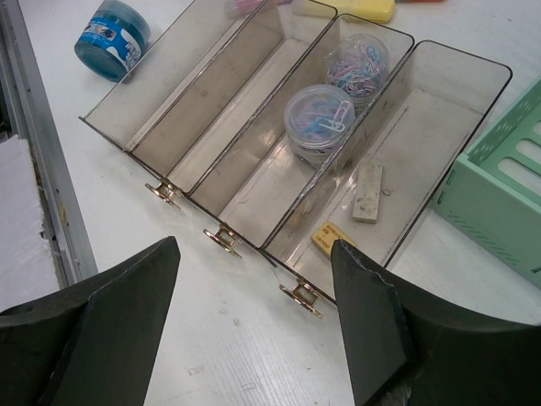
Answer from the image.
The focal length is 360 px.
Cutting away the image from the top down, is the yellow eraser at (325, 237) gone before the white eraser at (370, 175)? No.
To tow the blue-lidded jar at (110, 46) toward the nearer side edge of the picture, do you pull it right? No.
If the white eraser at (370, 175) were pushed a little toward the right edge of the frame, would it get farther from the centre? Yes.
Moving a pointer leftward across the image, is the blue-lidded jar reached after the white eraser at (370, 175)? Yes.
